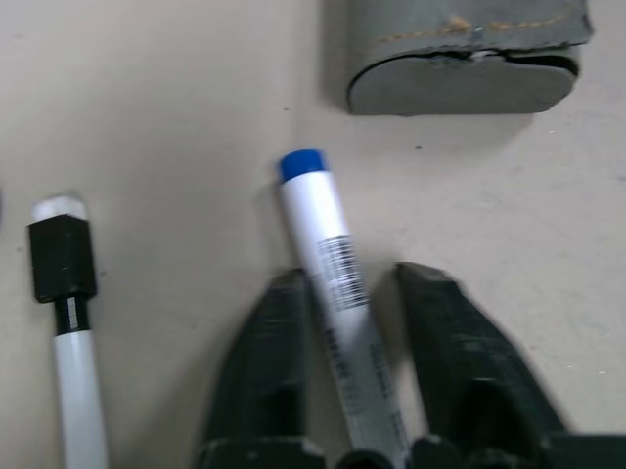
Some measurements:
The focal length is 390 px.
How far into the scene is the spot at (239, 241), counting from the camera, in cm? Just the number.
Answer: 11
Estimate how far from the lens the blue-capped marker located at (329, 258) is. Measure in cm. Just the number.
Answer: 10
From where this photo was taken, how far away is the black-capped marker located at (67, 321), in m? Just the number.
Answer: 0.10
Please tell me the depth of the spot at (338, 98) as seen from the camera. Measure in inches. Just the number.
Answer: 5
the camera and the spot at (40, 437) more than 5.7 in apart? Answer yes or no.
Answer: No.
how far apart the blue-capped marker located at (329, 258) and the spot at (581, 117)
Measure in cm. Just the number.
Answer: 8
